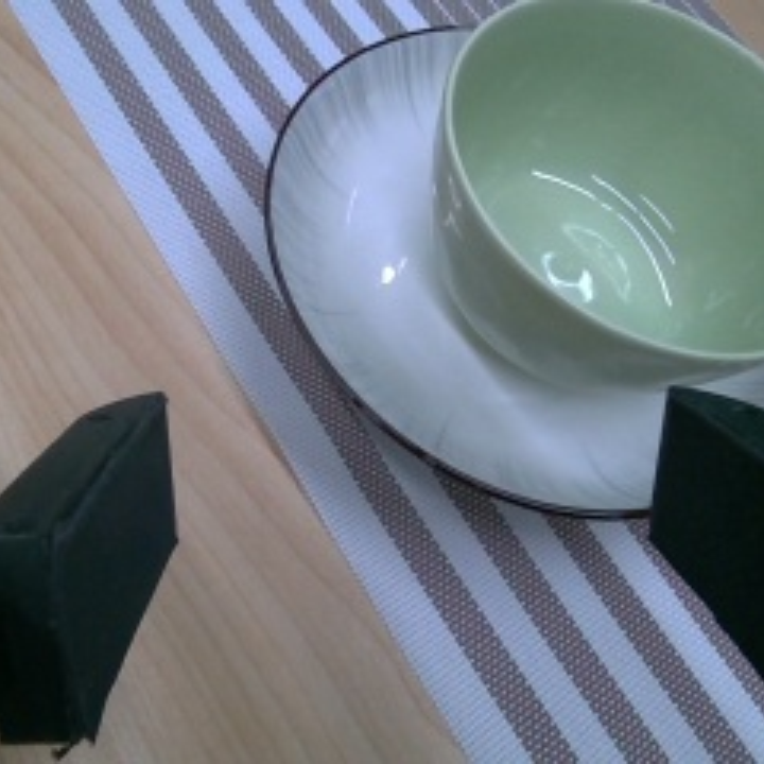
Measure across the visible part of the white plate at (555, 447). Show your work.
Real size ≈ 15.6 cm
Edge pixels: (326, 74), (564, 510)
Size in the image = √((564 − 326)² + (510 − 74)²) = 497 px
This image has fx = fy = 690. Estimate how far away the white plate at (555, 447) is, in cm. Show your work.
Depth = focal length × real size / size in the image = 690 × 15.6 / 497 = 21.7 cm
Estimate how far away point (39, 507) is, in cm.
6.7
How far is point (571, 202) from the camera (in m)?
0.254
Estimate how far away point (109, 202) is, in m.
0.227
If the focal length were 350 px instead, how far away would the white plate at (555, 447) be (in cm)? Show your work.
Depth = focal length × real size / size in the image = 350 × 15.6 / 497 = 11.0 cm
